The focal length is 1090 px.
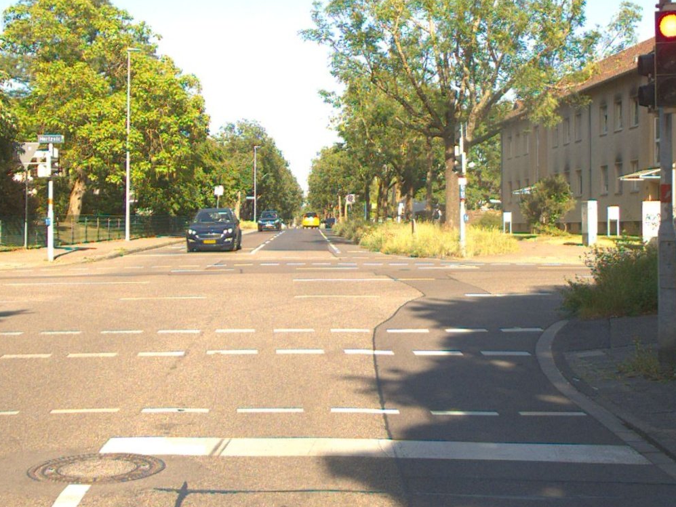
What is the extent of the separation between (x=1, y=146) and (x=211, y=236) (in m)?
7.60

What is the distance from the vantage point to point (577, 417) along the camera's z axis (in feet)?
26.3

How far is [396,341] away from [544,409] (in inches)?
153

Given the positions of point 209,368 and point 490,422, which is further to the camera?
point 209,368

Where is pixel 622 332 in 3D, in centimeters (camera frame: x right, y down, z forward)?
(324, 85, 1247)

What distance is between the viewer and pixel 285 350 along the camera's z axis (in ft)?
37.6

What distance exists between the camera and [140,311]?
52.4 ft

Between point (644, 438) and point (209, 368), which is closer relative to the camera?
point (644, 438)

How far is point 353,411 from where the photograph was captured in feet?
26.7

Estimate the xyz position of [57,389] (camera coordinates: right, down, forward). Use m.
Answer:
(-2.34, 1.08, 9.21)

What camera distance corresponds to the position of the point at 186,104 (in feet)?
172

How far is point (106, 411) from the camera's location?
8085 mm

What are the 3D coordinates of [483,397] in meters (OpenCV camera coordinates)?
(1.18, 1.10, 8.87)

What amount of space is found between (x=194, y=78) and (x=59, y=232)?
15.6 meters

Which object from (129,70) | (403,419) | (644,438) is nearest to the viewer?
(644,438)

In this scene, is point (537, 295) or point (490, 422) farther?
point (537, 295)

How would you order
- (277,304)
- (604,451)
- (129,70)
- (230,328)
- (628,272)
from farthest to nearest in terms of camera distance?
(129,70)
(277,304)
(628,272)
(230,328)
(604,451)

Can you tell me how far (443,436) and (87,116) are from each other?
45.2 metres

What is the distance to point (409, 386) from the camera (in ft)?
30.8

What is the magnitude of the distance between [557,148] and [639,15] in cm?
2325

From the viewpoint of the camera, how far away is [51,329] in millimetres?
13717

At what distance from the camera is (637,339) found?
39.0ft

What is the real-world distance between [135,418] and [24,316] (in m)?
8.31
